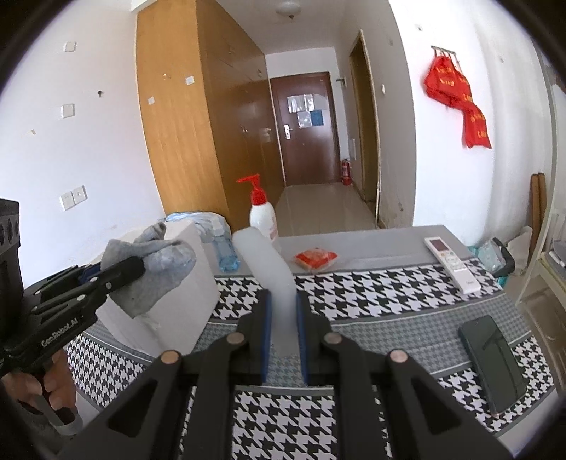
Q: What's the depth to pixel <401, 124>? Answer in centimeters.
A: It's about 115.0 cm away.
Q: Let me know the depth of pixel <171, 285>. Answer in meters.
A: It's roughly 0.157 m from the lens.
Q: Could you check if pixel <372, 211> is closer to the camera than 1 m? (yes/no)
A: No.
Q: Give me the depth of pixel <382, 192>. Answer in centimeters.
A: Pixel <382, 192> sits about 186.8 cm away.
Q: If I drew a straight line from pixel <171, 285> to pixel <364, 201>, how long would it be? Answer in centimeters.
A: approx 290.9 cm
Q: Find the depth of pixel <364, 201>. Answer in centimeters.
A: Roughly 275.2 cm from the viewpoint.
